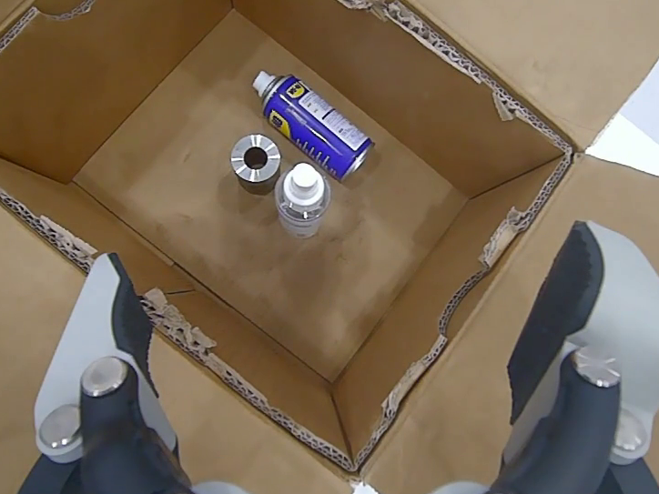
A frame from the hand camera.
### Any idea how far the short metal cylinder at 253,157 is from the white cap at 302,184? Report lengths in centimetres.
10.3 centimetres

### Give me the longest visible dimension of the blue spray can at 322,134. Report lengths in centimetres.
11.6 centimetres

### Range to the blue spray can at 322,134? Report lengths in centimetres.
36.2 centimetres

### Before the grasp: does the blue spray can at 322,134 fit within a 9.1 centimetres grip aperture? (Y/N)
Y

### At what distance from the camera does the short metal cylinder at 253,157 appear? Report lengths in centimetres.
35.9 centimetres

